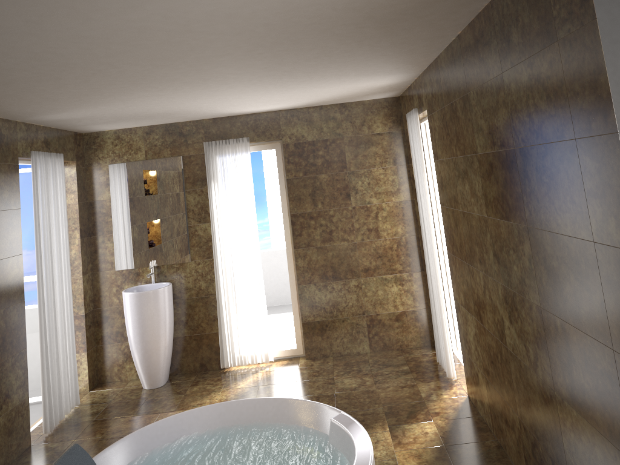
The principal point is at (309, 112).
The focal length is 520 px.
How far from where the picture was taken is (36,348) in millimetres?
4963

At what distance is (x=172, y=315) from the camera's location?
5037 millimetres

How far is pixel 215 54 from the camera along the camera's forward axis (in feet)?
9.61

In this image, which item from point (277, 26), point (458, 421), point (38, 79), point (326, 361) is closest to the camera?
point (277, 26)

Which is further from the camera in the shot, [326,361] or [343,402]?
[326,361]

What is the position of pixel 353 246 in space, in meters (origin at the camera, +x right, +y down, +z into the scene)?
(0.44, 1.35, 5.28)

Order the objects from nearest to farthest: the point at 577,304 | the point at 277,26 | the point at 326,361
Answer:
the point at 577,304 → the point at 277,26 → the point at 326,361

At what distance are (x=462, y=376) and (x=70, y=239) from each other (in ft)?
12.6

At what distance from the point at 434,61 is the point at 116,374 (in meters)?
4.32

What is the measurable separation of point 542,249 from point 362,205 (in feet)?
10.3

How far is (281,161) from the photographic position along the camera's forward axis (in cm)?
551

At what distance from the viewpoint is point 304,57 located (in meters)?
3.25

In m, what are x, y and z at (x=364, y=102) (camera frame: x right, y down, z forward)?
(0.57, -0.10, 5.46)

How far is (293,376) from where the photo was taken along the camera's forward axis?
4.77 m

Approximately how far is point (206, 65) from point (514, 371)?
95.4 inches

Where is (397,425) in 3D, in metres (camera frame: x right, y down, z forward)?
(0.61, 2.17, 3.63)

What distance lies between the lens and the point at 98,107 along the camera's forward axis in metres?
4.12

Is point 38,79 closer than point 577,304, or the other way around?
point 577,304

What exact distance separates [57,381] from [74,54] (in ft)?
10.6

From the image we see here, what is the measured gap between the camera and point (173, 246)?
532 cm

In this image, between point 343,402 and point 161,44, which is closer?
point 161,44

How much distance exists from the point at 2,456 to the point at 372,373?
9.37ft

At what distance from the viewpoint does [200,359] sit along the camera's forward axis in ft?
17.0
